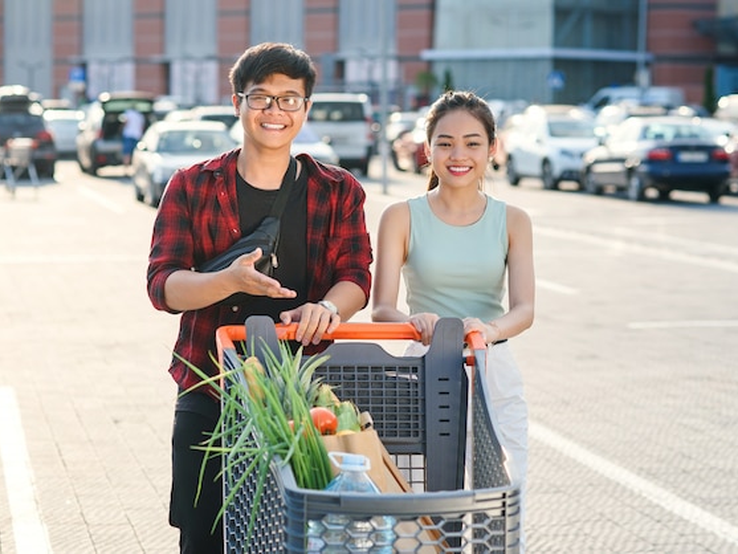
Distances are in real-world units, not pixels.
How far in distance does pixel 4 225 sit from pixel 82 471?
15.8 m

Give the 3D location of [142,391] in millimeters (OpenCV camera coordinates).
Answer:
(-1324, 670, 9393)

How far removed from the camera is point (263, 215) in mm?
4192

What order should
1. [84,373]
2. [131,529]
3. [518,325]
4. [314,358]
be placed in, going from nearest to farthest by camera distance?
[314,358] → [518,325] → [131,529] → [84,373]

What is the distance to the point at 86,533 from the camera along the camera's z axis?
620 centimetres

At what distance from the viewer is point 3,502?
6.69 m

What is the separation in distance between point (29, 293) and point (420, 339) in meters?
10.9

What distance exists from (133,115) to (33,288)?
2190cm

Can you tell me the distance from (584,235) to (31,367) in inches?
493

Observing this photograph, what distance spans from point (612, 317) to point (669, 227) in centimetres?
1021

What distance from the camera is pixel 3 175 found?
1454 inches

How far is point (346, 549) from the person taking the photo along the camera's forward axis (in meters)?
2.78

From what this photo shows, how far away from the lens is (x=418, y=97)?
76.4 meters

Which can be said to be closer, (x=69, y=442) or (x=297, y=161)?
(x=297, y=161)

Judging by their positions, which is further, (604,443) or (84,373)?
(84,373)

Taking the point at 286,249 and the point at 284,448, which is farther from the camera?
the point at 286,249

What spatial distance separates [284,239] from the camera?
423cm

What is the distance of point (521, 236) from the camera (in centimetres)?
469

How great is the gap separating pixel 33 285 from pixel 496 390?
36.2 ft

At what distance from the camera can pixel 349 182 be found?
4.32 m

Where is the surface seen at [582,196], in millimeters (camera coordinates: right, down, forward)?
(4113, -1546, 30976)

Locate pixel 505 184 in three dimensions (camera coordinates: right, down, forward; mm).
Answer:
(3094, -2088, 36431)

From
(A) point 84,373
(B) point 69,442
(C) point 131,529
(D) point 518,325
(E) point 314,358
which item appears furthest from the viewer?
(A) point 84,373
